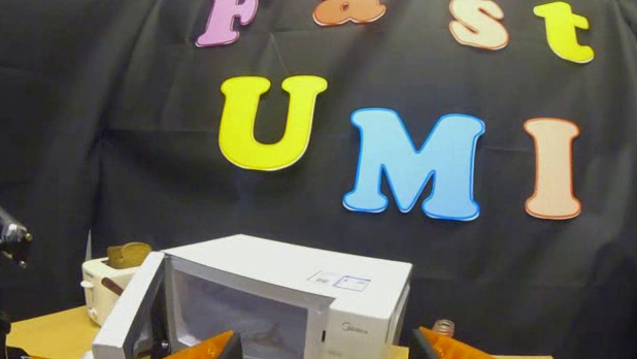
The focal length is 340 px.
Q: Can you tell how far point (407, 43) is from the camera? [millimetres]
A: roughly 850 millimetres
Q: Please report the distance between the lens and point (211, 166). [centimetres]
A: roughly 99.6 centimetres
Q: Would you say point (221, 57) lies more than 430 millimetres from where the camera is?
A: yes
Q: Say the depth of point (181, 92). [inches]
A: roughly 43.1 inches
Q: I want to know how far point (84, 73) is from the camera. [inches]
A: roughly 40.4 inches
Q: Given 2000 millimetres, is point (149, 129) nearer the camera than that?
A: yes
